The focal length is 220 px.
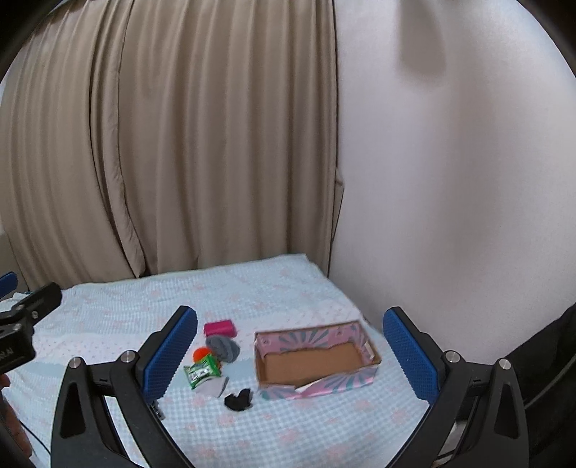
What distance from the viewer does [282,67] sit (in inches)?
32.12

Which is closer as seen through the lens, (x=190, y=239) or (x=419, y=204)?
(x=419, y=204)

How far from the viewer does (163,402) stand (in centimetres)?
40.8

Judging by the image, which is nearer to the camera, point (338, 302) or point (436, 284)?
point (436, 284)

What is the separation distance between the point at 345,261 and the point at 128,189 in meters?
1.189

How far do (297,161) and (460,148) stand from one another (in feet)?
2.619

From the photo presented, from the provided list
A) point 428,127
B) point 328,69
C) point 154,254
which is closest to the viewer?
point 428,127

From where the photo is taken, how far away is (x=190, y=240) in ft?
3.583

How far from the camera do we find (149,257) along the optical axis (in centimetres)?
102.7

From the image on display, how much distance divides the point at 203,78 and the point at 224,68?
0.118 metres

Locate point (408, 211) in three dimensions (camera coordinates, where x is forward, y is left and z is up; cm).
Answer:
(69.1, -41.5, 11.2)

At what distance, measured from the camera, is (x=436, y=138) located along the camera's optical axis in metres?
0.513

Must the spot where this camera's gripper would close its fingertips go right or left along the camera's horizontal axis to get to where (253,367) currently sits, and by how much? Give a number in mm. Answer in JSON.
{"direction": "left", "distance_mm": 109}

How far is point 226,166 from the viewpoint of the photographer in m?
0.984

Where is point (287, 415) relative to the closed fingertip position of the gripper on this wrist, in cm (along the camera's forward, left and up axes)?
(30.7, 0.6, -39.8)

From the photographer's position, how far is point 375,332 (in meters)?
0.716

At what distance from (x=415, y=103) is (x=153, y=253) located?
1349 millimetres

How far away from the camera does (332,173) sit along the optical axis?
1.067 m

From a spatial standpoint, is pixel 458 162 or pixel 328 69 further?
pixel 328 69

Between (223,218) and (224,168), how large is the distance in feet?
0.836

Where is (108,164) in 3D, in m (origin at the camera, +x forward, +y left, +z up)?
(0.732, 0.848, 0.370)

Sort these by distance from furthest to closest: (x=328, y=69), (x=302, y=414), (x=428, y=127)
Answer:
1. (x=328, y=69)
2. (x=428, y=127)
3. (x=302, y=414)

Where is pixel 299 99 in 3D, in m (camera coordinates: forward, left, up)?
(0.948, -0.052, 0.723)

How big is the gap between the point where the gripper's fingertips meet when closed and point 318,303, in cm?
76.8

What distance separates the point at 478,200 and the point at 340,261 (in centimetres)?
81.3

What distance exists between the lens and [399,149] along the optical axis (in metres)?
0.674

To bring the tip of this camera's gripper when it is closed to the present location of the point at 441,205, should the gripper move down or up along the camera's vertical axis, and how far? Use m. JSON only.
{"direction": "up", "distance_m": 0.151}
